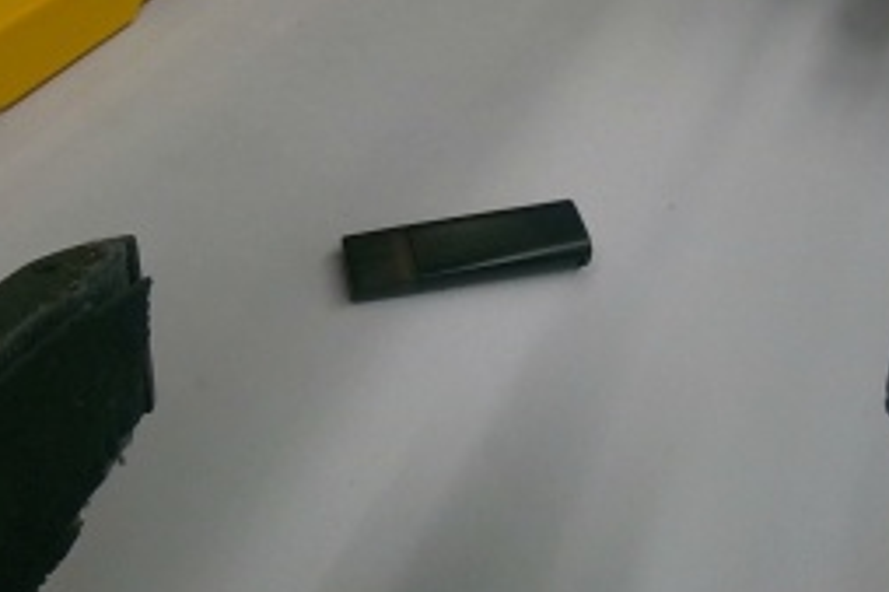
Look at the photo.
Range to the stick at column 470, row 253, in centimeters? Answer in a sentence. From the viewpoint of this photo, the stick at column 470, row 253 is 18.5 cm away.
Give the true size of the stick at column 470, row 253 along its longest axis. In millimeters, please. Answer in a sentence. The actual length of the stick at column 470, row 253 is close to 61 mm.
